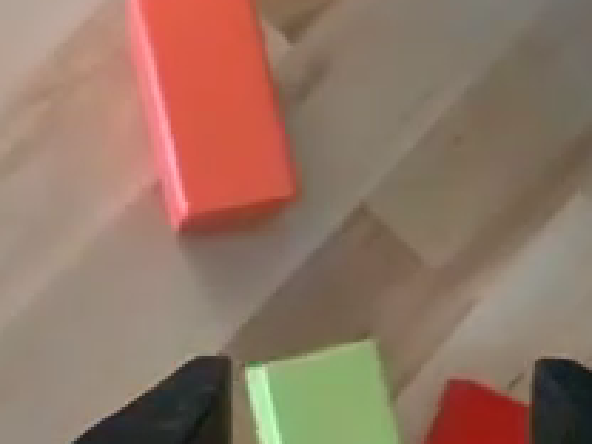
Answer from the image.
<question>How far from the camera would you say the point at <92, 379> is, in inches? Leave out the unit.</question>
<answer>9.2</answer>
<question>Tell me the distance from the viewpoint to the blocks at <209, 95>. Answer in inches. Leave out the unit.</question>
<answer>8.7</answer>
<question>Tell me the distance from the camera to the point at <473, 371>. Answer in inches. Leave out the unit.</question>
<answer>9.9</answer>
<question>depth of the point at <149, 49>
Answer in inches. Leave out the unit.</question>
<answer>8.7</answer>
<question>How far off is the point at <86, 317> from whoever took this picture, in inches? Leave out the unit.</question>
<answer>9.3</answer>
